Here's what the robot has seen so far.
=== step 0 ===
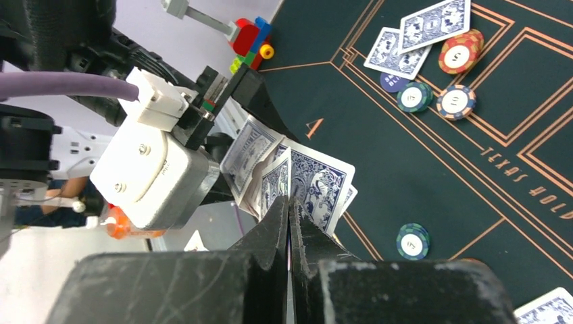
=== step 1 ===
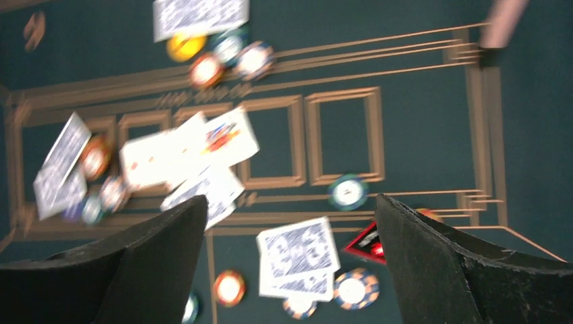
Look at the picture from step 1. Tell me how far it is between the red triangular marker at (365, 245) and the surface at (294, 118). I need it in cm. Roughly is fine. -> It's about 17 cm.
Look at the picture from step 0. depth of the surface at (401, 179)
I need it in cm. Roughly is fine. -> Around 40 cm.
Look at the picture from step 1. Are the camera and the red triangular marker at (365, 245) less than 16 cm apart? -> No
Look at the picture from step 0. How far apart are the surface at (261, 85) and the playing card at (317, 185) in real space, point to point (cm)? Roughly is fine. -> About 7 cm apart.
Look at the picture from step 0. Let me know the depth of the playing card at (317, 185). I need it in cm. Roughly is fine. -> Its depth is about 19 cm.
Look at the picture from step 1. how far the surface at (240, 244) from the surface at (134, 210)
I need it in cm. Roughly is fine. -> That's roughly 16 cm.
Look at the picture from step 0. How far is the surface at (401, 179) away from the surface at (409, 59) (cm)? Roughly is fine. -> Best guess: 17 cm.
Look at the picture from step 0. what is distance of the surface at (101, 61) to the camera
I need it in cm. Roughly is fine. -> 18 cm, roughly.
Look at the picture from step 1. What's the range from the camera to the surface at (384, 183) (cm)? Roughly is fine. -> I'd say 33 cm.
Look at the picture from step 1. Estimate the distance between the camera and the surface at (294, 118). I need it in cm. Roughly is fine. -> About 36 cm from the camera.
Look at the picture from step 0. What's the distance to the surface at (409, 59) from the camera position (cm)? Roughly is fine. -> It's roughly 40 cm from the lens.
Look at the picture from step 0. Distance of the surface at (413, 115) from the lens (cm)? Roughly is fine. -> The surface at (413, 115) sits about 40 cm away.
